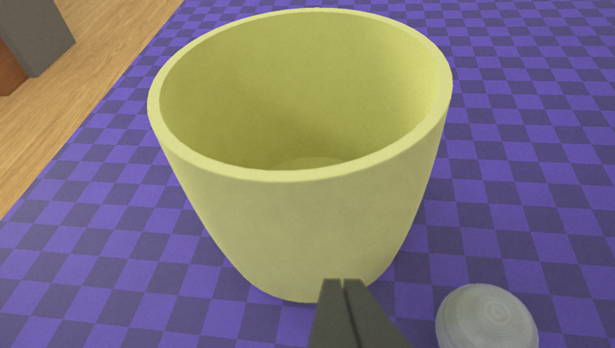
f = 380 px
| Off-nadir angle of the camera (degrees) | 43 |
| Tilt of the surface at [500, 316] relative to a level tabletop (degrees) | 7 |
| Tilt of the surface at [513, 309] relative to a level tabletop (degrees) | 23 |
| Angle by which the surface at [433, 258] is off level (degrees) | 0 |
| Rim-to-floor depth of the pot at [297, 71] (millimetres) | 99 |
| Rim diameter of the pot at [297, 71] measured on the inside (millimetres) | 115 |
